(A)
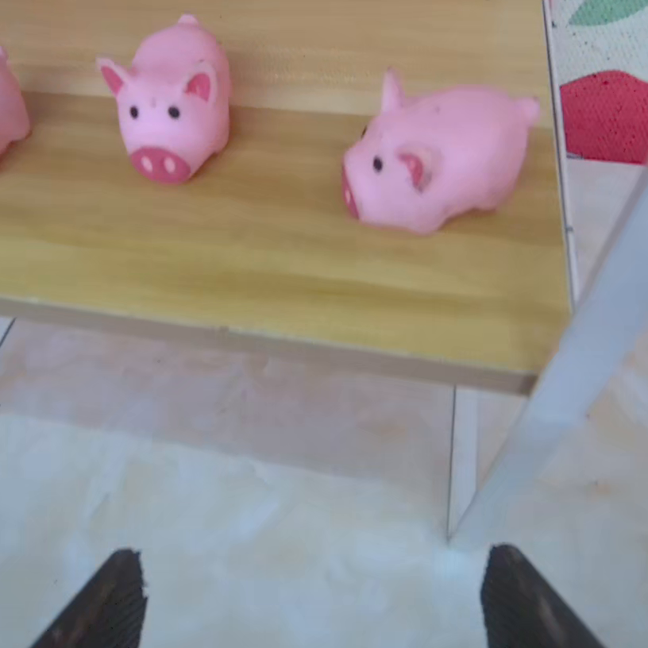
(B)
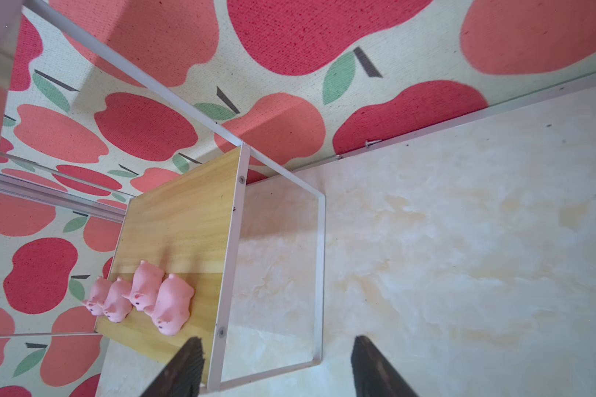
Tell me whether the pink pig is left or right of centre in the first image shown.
right

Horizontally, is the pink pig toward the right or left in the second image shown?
left

